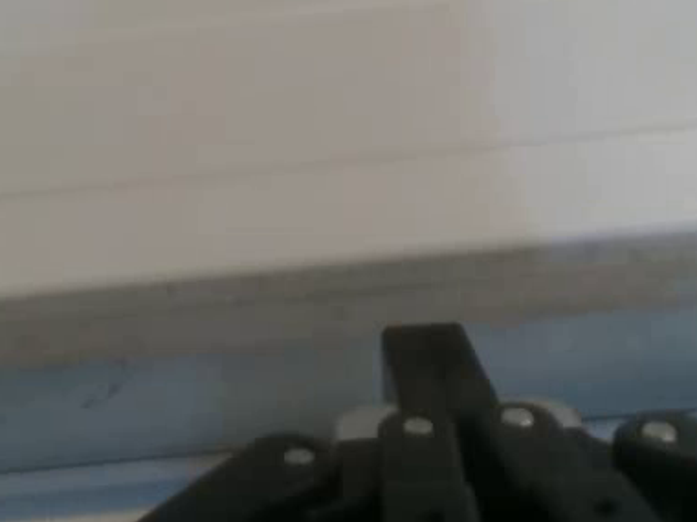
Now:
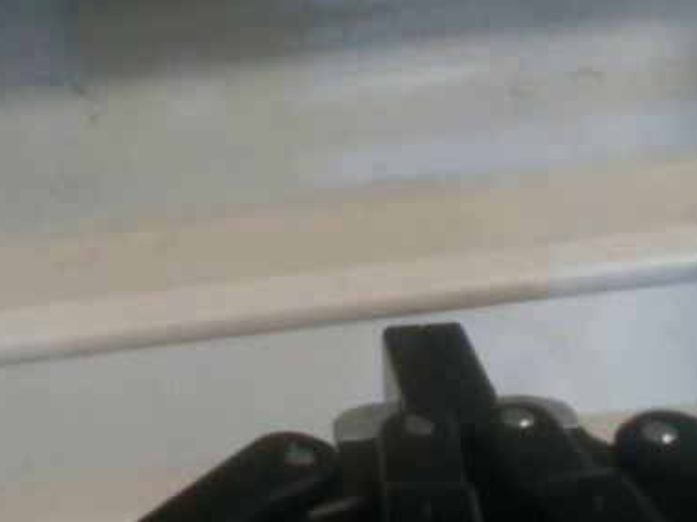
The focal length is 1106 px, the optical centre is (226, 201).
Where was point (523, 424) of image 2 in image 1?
on the gripper
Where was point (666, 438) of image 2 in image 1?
on the gripper
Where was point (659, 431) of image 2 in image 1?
on the gripper
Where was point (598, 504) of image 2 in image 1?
on the gripper
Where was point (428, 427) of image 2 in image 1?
on the gripper
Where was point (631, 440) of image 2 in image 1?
on the gripper
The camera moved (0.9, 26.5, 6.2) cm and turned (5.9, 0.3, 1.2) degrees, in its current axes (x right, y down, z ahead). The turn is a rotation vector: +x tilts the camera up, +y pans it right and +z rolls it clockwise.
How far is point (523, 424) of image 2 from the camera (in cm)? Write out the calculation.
In image 1: it moves with the camera, so can't triangulate
Depth by eye ≈ 13.6 cm
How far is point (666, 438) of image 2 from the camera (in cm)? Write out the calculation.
In image 1: it moves with the camera, so can't triangulate
Depth by eye ≈ 13.2 cm
